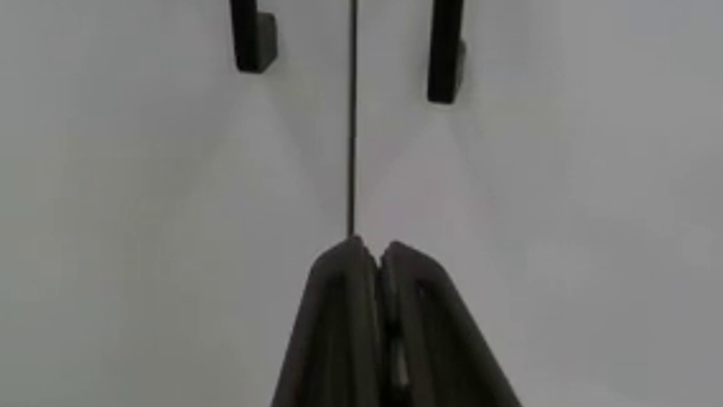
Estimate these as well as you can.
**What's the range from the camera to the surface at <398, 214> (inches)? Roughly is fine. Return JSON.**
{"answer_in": 16}

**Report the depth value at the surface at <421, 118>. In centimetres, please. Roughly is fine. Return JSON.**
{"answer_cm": 37}

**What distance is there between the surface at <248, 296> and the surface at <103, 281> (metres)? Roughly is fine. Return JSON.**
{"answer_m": 0.09}

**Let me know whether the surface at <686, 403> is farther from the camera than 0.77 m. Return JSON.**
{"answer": false}

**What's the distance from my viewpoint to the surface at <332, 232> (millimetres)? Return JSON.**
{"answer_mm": 411}

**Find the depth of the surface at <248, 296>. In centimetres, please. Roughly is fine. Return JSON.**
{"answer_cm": 45}

